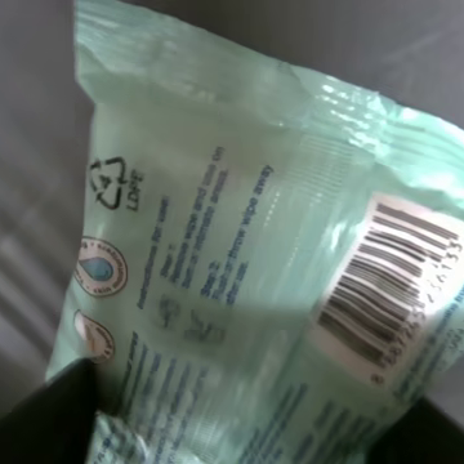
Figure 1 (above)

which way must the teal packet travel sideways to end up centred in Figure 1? left
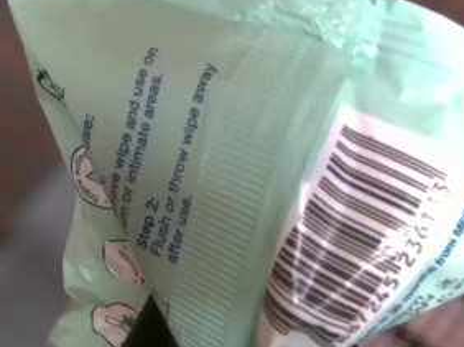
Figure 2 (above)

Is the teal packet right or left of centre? right
